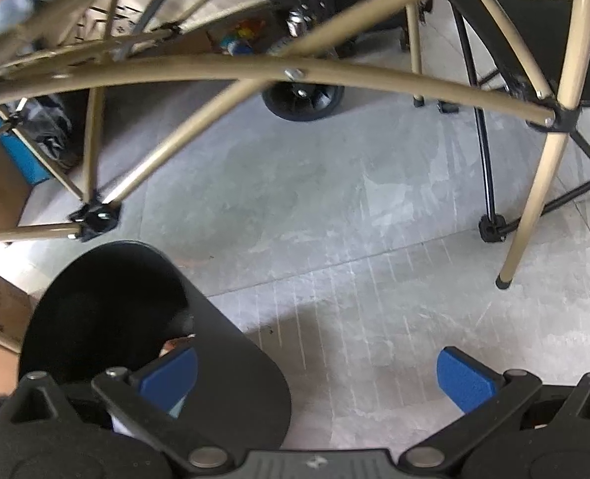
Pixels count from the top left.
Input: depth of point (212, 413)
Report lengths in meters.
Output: 0.245
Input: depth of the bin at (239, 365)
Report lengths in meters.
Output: 0.307
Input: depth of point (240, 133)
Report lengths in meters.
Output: 0.793
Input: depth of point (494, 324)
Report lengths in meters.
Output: 0.440
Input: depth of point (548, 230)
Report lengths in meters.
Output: 0.486
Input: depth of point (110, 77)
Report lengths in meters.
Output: 0.173
